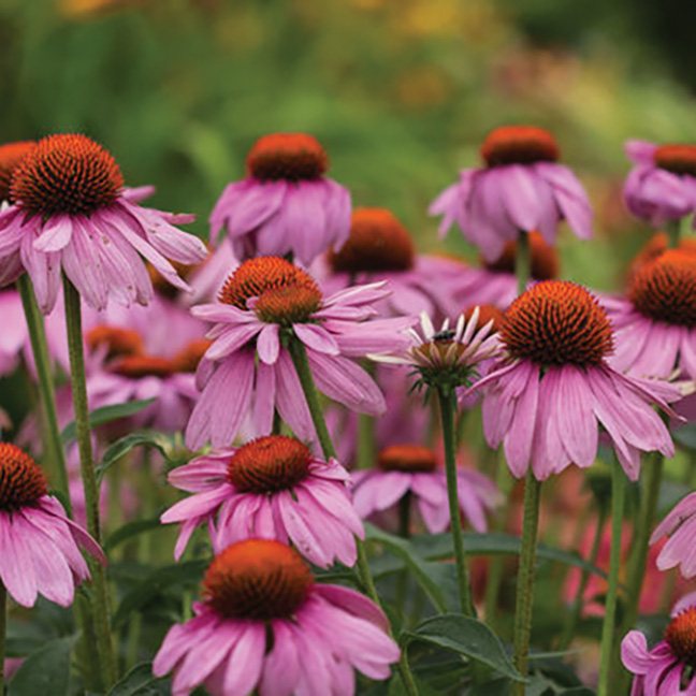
Prompt: Where along the depth axis is the flower stem @ 89,480, counting from the camera? Reply in plain English.
Response: Roughly 607 mm from the viewpoint.

Prompt: what is distance of the spot at 541,421 to the camera
Reply in plain English.
Response: Close to 576 mm.

Prompt: distance from the spot at 541,421 to the blurred pink flower @ 515,192? Reply in plain English.
Response: Estimated: 250 mm.

Prompt: Which is the closer of the two, the pink coneflower @ 265,336 or the blurred pink flower @ 515,192? Reply in plain English.
Response: Looks like the pink coneflower.

Prompt: The green leaf @ 465,641 is how far from the camera? Reply in plain English.
Response: Close to 572 mm.

Prompt: From where this photo was taken, how far away is the reddish orange disc floret @ 66,177? Reply in plain English.
Response: I'd estimate 619 mm.

